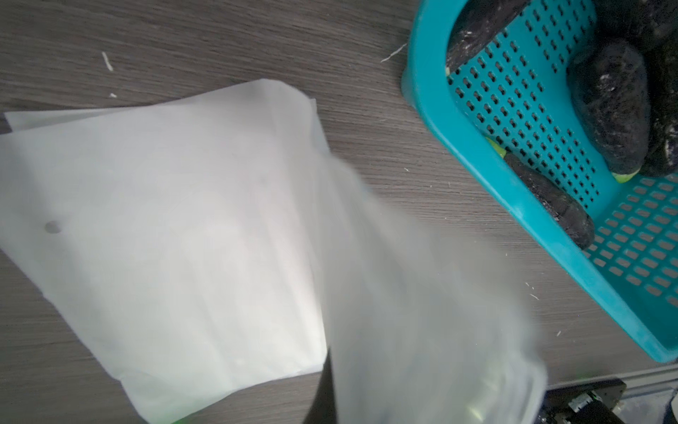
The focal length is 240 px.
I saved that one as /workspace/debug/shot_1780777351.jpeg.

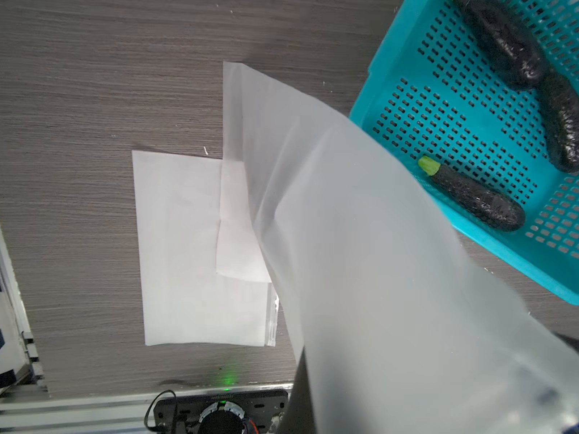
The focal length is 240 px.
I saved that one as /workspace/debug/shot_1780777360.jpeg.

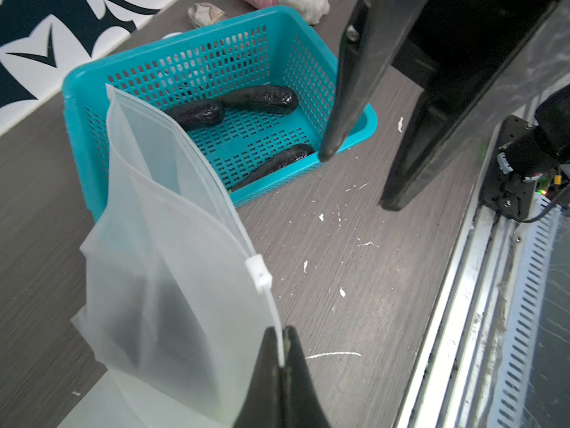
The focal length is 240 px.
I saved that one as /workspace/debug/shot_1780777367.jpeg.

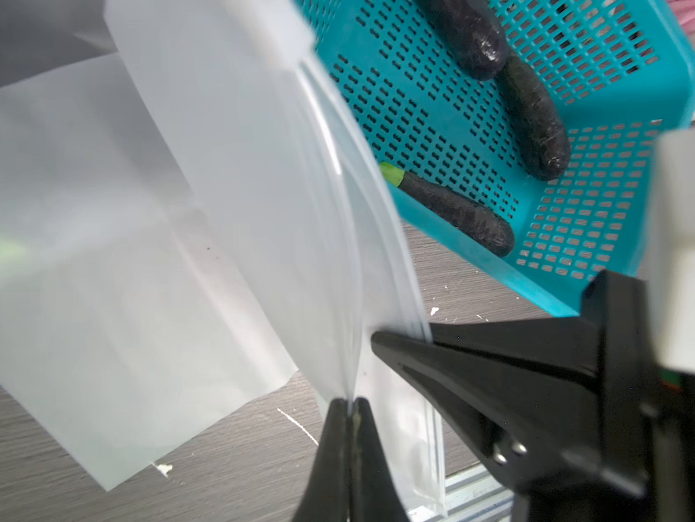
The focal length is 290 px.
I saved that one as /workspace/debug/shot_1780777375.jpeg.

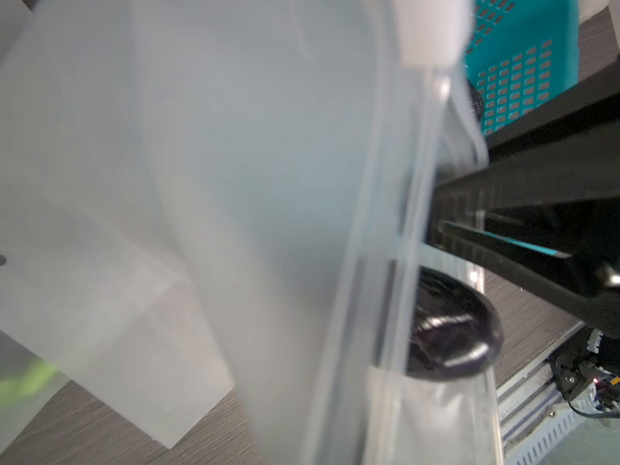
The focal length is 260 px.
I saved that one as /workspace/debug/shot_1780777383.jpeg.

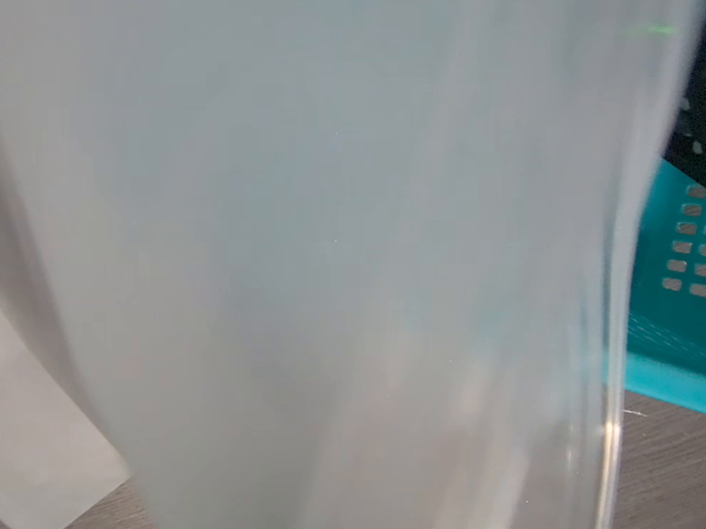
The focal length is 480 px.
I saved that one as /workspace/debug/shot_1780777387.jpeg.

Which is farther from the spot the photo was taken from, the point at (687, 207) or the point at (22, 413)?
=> The point at (687, 207)
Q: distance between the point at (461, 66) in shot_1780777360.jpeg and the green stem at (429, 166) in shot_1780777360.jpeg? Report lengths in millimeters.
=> 119 mm
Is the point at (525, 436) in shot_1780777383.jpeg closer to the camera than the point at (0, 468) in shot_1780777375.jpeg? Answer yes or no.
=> No
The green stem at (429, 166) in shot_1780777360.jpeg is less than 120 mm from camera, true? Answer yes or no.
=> No
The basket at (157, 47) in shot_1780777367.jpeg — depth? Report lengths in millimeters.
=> 321 mm
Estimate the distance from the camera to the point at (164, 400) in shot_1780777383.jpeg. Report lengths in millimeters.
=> 256 mm
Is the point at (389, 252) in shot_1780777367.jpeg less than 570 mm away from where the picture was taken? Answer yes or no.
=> Yes
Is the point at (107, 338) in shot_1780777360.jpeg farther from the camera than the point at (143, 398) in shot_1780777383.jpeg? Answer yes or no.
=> Yes
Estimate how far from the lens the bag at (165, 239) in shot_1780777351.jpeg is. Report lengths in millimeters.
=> 173 mm
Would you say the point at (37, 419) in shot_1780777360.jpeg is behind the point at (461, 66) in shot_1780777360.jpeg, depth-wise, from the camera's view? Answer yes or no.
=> Yes
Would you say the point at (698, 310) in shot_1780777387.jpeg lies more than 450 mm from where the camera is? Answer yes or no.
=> No
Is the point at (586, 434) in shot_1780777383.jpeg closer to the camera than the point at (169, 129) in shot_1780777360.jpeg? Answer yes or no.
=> No
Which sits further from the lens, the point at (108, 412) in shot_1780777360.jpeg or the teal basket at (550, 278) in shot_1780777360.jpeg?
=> The point at (108, 412) in shot_1780777360.jpeg
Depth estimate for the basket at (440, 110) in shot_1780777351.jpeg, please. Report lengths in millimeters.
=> 87 mm
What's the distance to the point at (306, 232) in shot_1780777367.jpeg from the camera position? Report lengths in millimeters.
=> 364 mm
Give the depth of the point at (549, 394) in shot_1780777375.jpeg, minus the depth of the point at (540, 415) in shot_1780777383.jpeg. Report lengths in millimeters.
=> -268 mm
